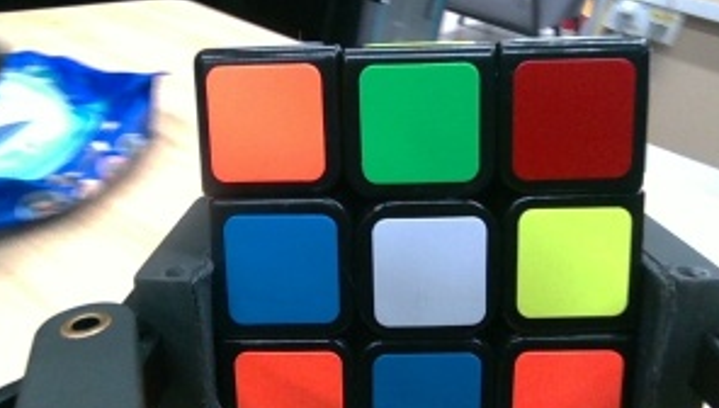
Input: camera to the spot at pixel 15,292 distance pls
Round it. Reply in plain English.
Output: From the lens, the spot at pixel 15,292 is about 23 centimeters away.
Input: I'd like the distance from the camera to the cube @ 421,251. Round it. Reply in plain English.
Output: The z-distance from the camera to the cube @ 421,251 is 7 centimeters.
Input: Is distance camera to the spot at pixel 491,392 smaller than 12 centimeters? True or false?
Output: true
